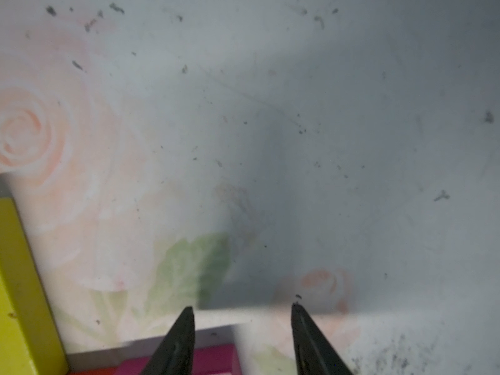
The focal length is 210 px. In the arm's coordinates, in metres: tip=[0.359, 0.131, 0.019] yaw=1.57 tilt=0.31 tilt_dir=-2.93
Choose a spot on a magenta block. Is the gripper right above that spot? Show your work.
Magenta block: pixel (217, 360)
Going straight down, the gripper lands at: (237, 302)
Offset right in the picture ≈ -0.008 m
Offset up in the picture ≈ -0.023 m
Picture right, in the arm's axes = (cos(yaw), sin(yaw)) = (cos(1.57), sin(1.57)) = (0.001, 1.000)
Picture up, in the arm's axes = (-sin(yaw), cos(yaw)) = (-1.000, 0.001)
Move = offset right * picture right + offset up * picture up = -0.008 * (0.001, 1.000) + (-0.023) * (-1.000, 0.001) = (0.023, -0.008) m
Target = tip + move = (0.359, 0.131) + (0.023, -0.008) = (0.382, 0.123) m
Distance to move = sqrt(0.023^2 + (-0.008)^2) = 0.024 m
Lined up (within 0.02 m)? 0.024 >= 0.02, so no
